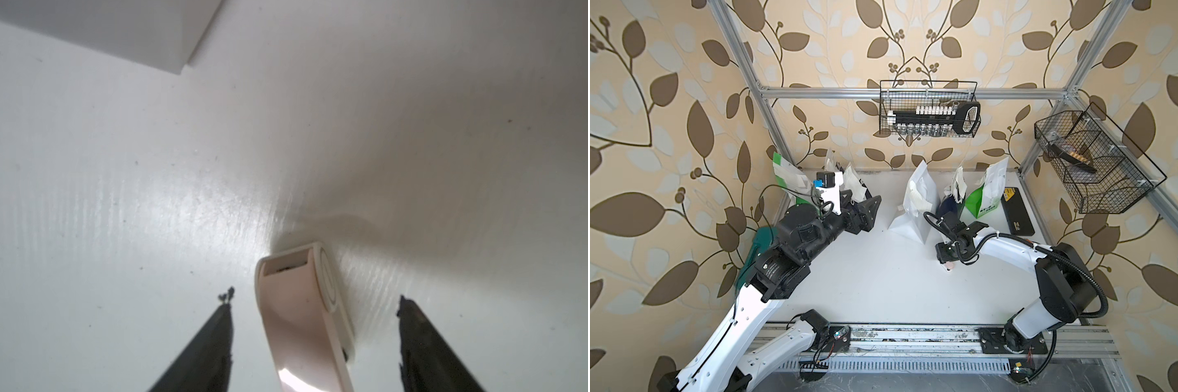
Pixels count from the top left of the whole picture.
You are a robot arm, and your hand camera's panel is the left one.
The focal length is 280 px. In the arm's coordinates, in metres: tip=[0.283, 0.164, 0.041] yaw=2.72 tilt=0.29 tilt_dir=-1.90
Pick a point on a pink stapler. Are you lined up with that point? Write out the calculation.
Pink stapler: pixel (296, 306)
Where the gripper would land: (313, 311)
Gap right in the picture ~ -0.007 m
Gap up in the picture ~ 0.000 m
Picture right, in the arm's axes = (cos(yaw), sin(yaw)) = (cos(2.72), sin(2.72)) = (-0.912, 0.409)
Picture up, in the arm's axes = (-sin(yaw), cos(yaw)) = (-0.409, -0.912)
Move = gap right * picture right + gap up * picture up = -0.007 * (-0.912, 0.409) + 0.000 * (-0.409, -0.912) = (0.006, -0.003) m
New position = tip + move = (0.283, 0.164) + (0.006, -0.003) = (0.289, 0.161) m
Distance to move = sqrt(0.006**2 + (-0.003)**2) = 0.007 m
Lined up (within 0.02 m)? 0.007 < 0.02, so yes
